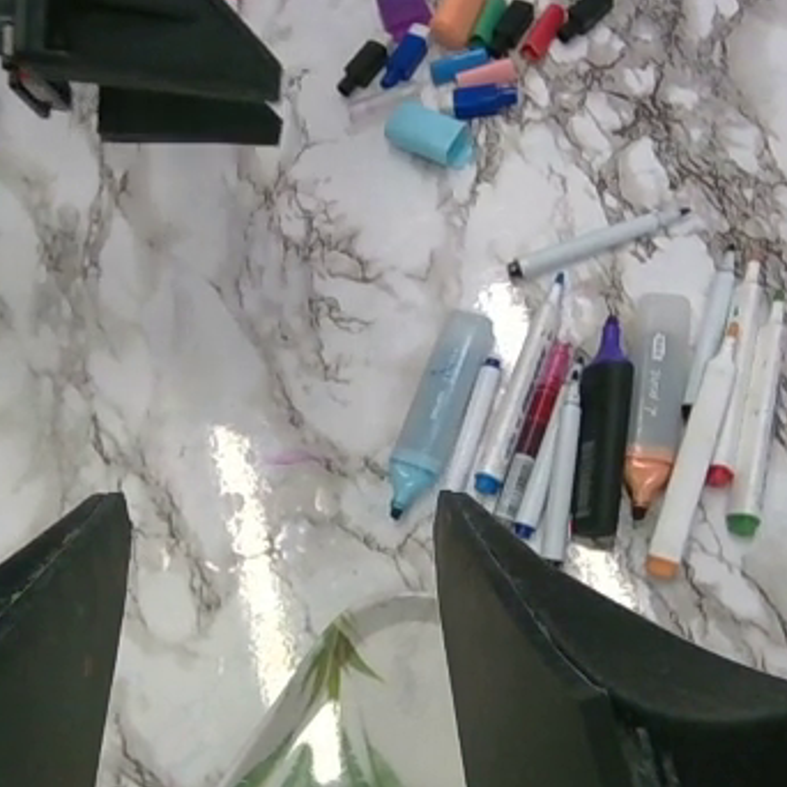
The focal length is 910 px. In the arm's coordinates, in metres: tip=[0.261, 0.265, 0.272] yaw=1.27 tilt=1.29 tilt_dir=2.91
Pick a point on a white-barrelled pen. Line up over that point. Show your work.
White-barrelled pen: pixel (498, 449)
Going straight down, the gripper lands at: (448, 680)
Gap right in the picture ≈ 0.030 m
Gap up in the picture ≈ 0.095 m
Picture right, in the arm's axes = (cos(yaw), sin(yaw)) = (cos(1.27), sin(1.27)) = (0.296, 0.955)
Picture up, in the arm's axes = (-sin(yaw), cos(yaw)) = (-0.955, 0.296)
Move = gap right * picture right + gap up * picture up = 0.030 * (0.296, 0.955) + 0.095 * (-0.955, 0.296) = (-0.082, 0.057) m
Goal = tip + move = (0.261, 0.265) + (-0.082, 0.057) = (0.179, 0.322) m
Length of the move = sqrt((-0.082)^2 + 0.057^2) = 0.100 m
Lined up to begin with (within 0.02 m)? 0.100 >= 0.02, so no
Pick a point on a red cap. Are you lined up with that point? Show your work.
Red cap: pixel (544, 33)
Going straight down, the gripper lands at: (448, 680)
Gap right in the picture ≈ 0.076 m
Gap up in the picture ≈ 0.322 m
Picture right, in the arm's axes = (cos(yaw), sin(yaw)) = (cos(1.27), sin(1.27)) = (0.296, 0.955)
Picture up, in the arm's axes = (-sin(yaw), cos(yaw)) = (-0.955, 0.296)
Move = gap right * picture right + gap up * picture up = 0.076 * (0.296, 0.955) + 0.322 * (-0.955, 0.296) = (-0.285, 0.168) m
Goal = tip + move = (0.261, 0.265) + (-0.285, 0.168) = (-0.024, 0.433) m
Length of the move = sqrt((-0.285)^2 + 0.168^2) = 0.331 m
Lined up (within 0.02 m)? 0.331 >= 0.02, so no
